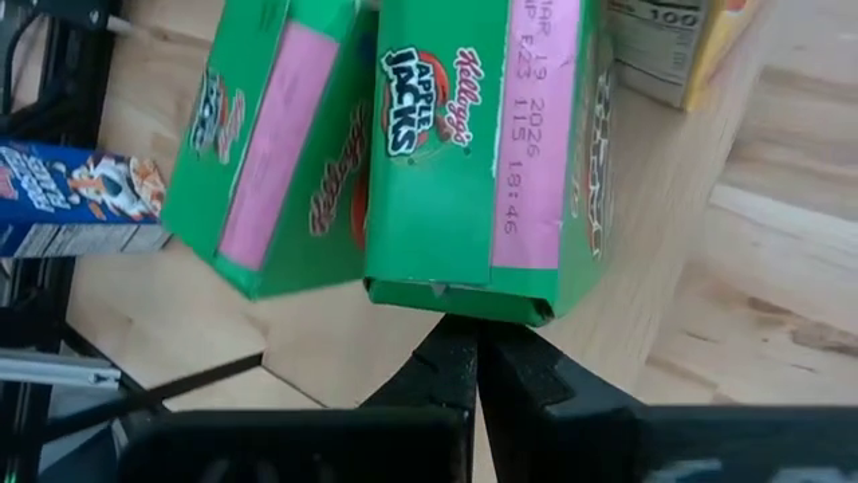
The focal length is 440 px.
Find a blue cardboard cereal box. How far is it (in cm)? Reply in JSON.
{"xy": [82, 196], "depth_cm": 31.1}
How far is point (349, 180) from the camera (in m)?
0.110
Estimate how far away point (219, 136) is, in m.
0.102
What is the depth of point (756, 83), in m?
0.196
